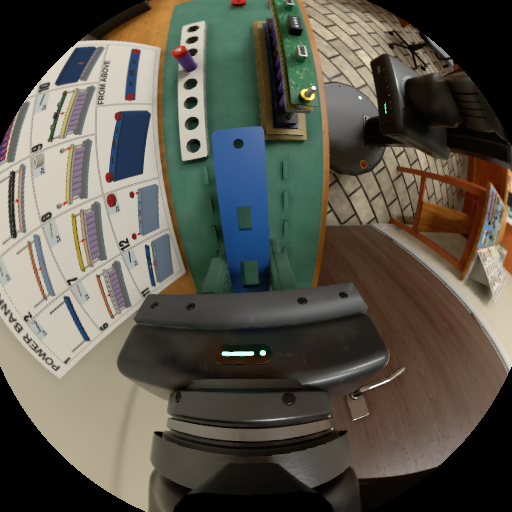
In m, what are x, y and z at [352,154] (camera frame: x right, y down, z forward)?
(0.497, -0.522, 0.654)

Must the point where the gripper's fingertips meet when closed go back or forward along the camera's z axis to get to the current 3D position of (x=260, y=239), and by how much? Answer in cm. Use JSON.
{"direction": "back", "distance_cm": 4.9}

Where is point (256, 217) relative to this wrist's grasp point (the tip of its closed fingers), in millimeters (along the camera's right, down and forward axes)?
(6, -19, -57)

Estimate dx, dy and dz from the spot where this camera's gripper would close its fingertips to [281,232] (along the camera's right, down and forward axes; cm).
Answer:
(4.5, -3.0, 9.3)

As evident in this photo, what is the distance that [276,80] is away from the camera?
0.393 ft

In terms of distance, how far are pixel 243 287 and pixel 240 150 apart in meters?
0.102

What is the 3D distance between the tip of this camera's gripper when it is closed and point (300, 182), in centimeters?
13.3

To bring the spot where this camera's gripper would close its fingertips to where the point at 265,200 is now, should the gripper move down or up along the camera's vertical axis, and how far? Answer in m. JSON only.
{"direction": "up", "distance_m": 0.028}

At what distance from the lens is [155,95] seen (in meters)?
0.131

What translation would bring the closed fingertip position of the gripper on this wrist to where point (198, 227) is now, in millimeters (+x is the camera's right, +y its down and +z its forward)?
(-84, -38, 85)

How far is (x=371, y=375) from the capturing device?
4.1cm

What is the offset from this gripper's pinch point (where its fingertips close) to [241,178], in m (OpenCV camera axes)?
(-0.003, -0.040, -0.070)

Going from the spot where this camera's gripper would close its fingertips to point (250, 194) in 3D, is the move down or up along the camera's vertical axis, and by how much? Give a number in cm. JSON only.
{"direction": "up", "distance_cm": 3.2}

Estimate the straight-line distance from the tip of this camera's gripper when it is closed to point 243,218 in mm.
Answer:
95

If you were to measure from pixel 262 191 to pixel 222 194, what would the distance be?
2.5 centimetres

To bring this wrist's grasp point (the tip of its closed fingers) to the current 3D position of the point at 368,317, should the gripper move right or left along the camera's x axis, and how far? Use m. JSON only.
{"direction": "right", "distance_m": 0.053}

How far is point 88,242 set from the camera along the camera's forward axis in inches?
4.99

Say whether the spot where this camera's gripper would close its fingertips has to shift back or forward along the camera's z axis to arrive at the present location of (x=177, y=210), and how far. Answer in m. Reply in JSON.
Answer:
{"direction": "forward", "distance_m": 0.069}

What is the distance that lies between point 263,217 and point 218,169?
0.138 ft

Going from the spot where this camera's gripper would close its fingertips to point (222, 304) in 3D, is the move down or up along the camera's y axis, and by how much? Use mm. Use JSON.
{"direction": "down", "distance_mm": 28}
